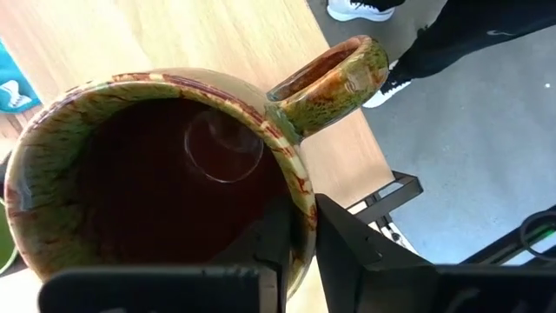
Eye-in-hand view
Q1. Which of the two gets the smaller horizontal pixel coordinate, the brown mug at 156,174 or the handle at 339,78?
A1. the brown mug

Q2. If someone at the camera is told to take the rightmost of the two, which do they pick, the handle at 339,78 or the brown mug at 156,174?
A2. the handle

